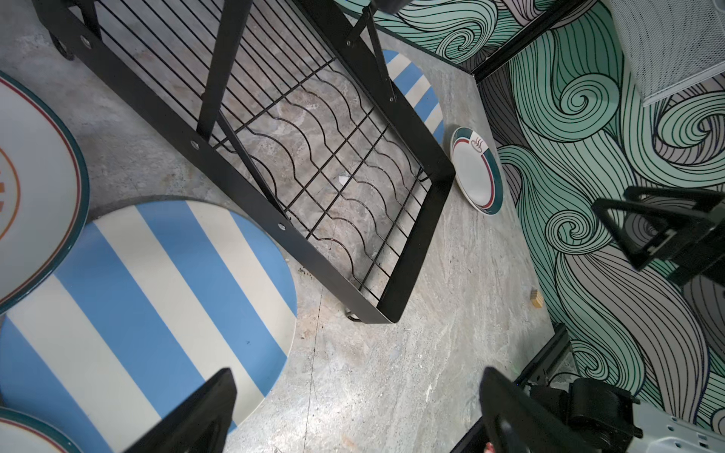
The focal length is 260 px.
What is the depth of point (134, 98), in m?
0.211
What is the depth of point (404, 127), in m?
0.413
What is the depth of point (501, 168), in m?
0.714
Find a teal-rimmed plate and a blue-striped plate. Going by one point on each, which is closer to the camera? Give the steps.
Teal-rimmed plate: pixel (479, 181), depth: about 60.4 cm
Blue-striped plate: pixel (406, 74), depth: about 52.4 cm
Comparison: 52.4 < 60.4
Closer to the camera: blue-striped plate
